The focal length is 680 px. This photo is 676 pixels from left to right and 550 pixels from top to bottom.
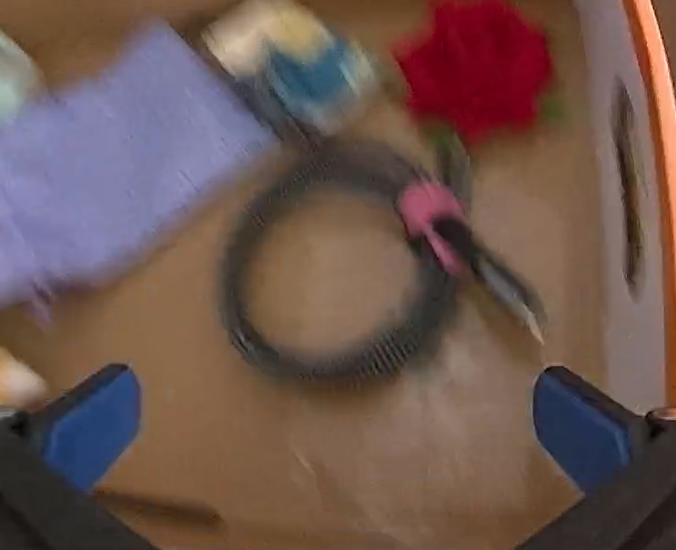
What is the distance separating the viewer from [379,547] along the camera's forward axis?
0.20 meters

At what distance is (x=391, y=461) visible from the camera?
212mm

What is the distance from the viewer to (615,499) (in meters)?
0.07

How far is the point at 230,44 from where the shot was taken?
255 millimetres

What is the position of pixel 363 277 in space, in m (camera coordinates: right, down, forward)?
(0.009, 0.001, 0.237)

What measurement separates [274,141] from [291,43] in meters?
0.04

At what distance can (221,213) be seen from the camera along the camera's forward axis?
0.26 meters

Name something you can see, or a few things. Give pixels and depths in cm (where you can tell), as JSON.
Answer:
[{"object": "red flower", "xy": [474, 74], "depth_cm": 22.3}, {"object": "coiled black cable", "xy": [338, 278]}, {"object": "lilac cloth", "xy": [93, 160], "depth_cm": 27.4}]

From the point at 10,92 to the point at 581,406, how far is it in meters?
0.28

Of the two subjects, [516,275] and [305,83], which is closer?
[516,275]

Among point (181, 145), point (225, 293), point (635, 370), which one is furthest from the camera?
point (181, 145)

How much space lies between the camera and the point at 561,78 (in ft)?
0.80

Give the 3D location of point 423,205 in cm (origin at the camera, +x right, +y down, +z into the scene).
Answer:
(2.9, -2.4, 22.9)

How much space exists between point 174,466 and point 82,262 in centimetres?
8.9

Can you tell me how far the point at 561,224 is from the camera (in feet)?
0.74

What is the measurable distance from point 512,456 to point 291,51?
172mm

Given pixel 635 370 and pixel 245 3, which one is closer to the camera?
pixel 635 370

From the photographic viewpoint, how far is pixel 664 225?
15.1 cm
